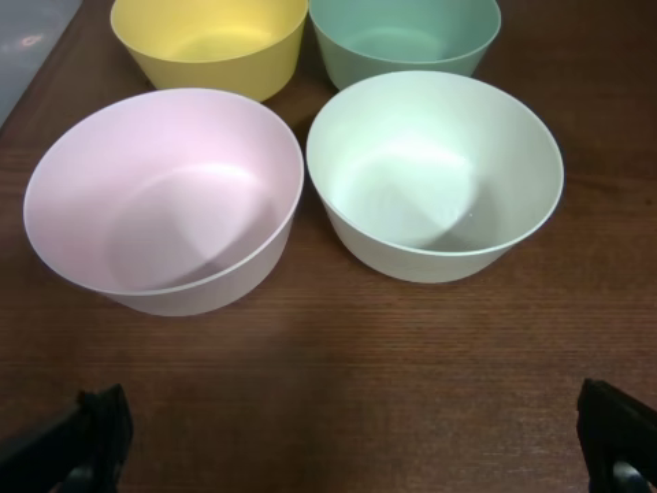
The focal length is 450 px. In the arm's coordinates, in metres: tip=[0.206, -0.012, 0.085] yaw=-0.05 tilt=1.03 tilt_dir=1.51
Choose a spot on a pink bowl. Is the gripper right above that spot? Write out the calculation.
Pink bowl: at (163, 199)
Where the gripper would land: (337, 472)
Offset right in the picture ~ -0.099 m
Offset up in the picture ~ 0.133 m
Picture right, in the arm's axes = (cos(yaw), sin(yaw)) = (cos(-0.05), sin(-0.05)) = (0.999, -0.050)
Picture up, in the arm's axes = (-sin(yaw), cos(yaw)) = (0.050, 0.999)
Move = offset right * picture right + offset up * picture up = -0.099 * (0.999, -0.050) + 0.133 * (0.050, 0.999) = (-0.092, 0.138) m
Goal = tip + move = (0.206, -0.012) + (-0.092, 0.138) = (0.114, 0.126) m
Distance to move = sqrt((-0.092)**2 + 0.138**2) = 0.166 m
Lined up (within 0.02 m)? 0.166 >= 0.02, so no
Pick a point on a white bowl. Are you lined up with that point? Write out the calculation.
White bowl: at (437, 173)
Where the gripper would land: (337, 472)
Offset right in the picture ~ 0.055 m
Offset up in the picture ~ 0.159 m
Picture right, in the arm's axes = (cos(yaw), sin(yaw)) = (cos(-0.05), sin(-0.05)) = (0.999, -0.050)
Picture up, in the arm's axes = (-sin(yaw), cos(yaw)) = (0.050, 0.999)
Move = offset right * picture right + offset up * picture up = 0.055 * (0.999, -0.050) + 0.159 * (0.050, 0.999) = (0.063, 0.156) m
Goal = tip + move = (0.206, -0.012) + (0.063, 0.156) = (0.269, 0.144) m
Distance to move = sqrt(0.063**2 + 0.156**2) = 0.168 m
Lined up (within 0.02 m)? 0.168 >= 0.02, so no
